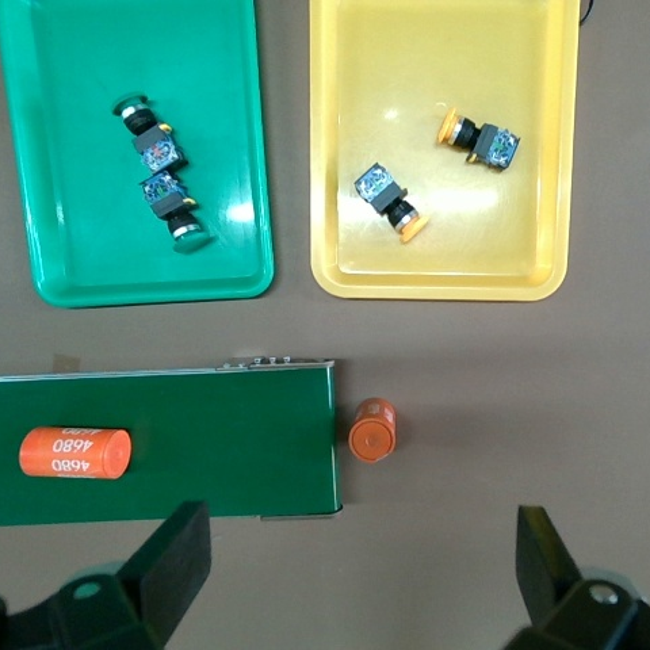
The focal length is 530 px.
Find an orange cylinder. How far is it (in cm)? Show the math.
Pixel: (61, 452)
Edge pixels: (74, 477), (76, 429)
Apparent size = √((76 − 74)² + (477 − 429)²) = 48 px
Physical size ≈ 4.5 cm
Depth = focal length × physical size / apparent size = 530 × 4.5 / 48 = 49.7 cm
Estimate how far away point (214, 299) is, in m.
0.571
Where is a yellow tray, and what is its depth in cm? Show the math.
Pixel: (397, 61)
Edge pixels: (312, 150), (572, 150)
Apparent size = 572 − 312 = 260 px
Physical size ≈ 26.3 cm
Depth = focal length × physical size / apparent size = 530 × 26.3 / 260 = 53.6 cm
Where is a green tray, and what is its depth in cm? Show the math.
Pixel: (76, 54)
Edge pixels: (17, 157), (263, 137)
Apparent size = √((263 − 17)² + (157 − 137)²) = 247 px
Physical size ≈ 25.2 cm
Depth = focal length × physical size / apparent size = 530 × 25.2 / 247 = 54.1 cm
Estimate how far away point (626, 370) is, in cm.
58.4
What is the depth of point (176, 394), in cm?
51.0
